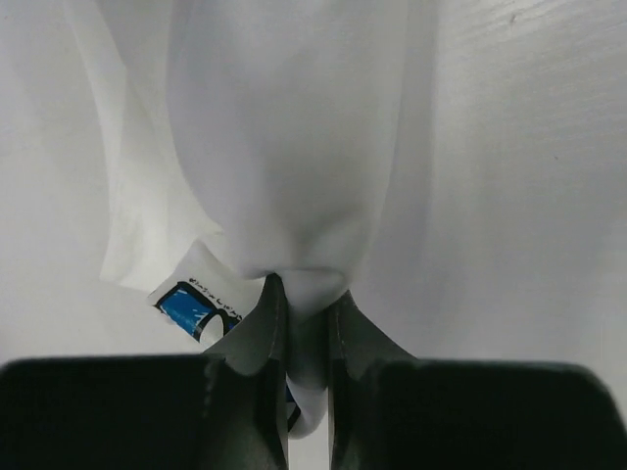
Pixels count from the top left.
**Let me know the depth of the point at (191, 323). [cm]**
I'd say 16.2 cm.

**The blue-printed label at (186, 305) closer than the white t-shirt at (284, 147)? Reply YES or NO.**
NO

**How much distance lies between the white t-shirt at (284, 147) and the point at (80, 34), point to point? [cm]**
That's roughly 13.1 cm.

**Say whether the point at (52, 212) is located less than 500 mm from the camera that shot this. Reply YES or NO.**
YES

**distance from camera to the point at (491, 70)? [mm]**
About 106 mm from the camera.

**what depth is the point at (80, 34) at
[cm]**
Roughly 17.7 cm.

